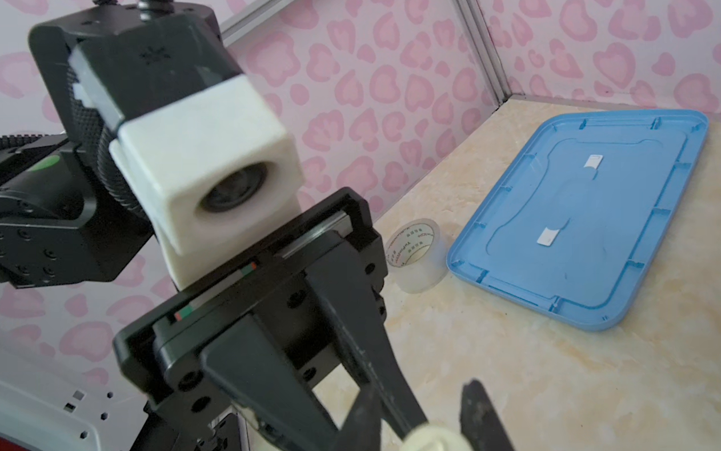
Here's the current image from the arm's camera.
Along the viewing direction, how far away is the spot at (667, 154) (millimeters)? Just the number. 431
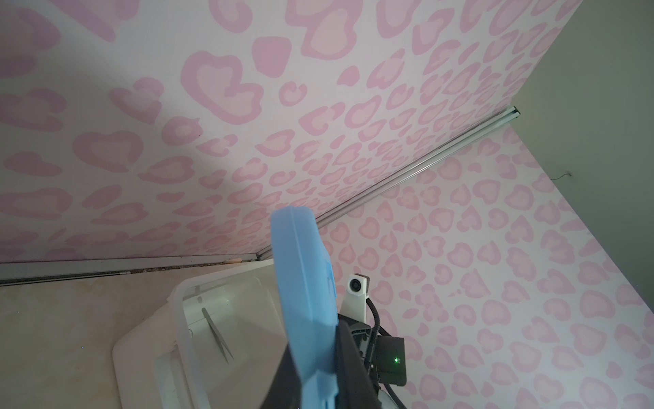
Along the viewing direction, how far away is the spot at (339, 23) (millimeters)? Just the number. 247
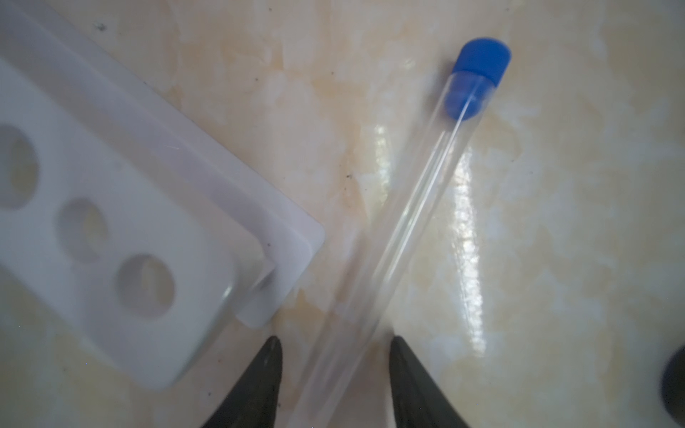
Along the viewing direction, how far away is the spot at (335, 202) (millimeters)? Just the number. 95
